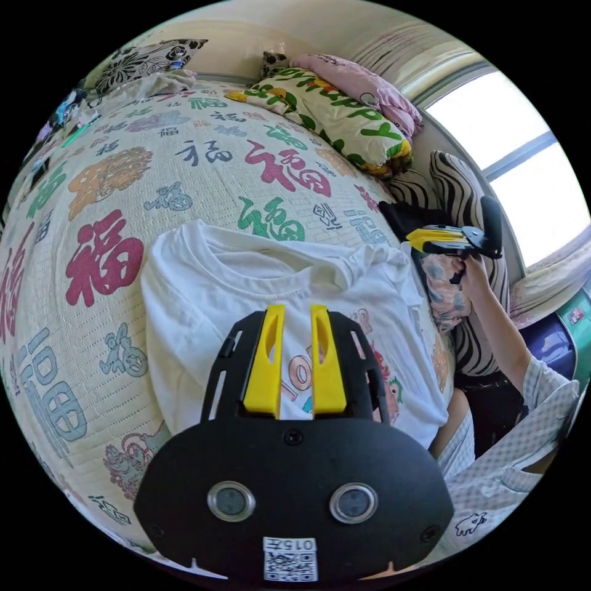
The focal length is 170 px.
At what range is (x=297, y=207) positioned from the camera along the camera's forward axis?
0.978 ft

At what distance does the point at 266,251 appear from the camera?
8.96 inches

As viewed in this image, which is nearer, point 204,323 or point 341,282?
point 204,323

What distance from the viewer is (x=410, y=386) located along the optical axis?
0.320 metres

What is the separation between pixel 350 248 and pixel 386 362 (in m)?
0.236

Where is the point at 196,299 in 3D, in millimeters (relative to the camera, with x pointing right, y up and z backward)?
(-114, 3, -172)

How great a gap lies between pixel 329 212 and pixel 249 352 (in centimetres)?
35.8

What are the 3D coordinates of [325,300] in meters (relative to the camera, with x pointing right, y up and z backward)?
(0.040, 0.003, -0.253)

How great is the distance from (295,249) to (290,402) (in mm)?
208

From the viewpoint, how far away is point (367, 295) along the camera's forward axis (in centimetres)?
30.6

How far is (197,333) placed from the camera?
0.537 feet

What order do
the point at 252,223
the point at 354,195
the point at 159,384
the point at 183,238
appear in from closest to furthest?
the point at 159,384
the point at 183,238
the point at 252,223
the point at 354,195

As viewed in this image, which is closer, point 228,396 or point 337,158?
point 228,396

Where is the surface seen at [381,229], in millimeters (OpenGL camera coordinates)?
(255, 224, -472)

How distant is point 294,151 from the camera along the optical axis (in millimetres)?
398

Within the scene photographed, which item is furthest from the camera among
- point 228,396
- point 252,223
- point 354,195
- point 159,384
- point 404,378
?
point 354,195

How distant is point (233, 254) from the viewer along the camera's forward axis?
0.205m

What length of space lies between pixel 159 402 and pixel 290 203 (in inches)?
14.18

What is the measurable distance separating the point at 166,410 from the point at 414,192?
3.761ft

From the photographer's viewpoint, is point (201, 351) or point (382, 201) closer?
point (201, 351)

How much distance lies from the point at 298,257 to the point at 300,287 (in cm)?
4.7

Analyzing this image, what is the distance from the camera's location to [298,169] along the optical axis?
35.7cm

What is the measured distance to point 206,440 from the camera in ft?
0.137
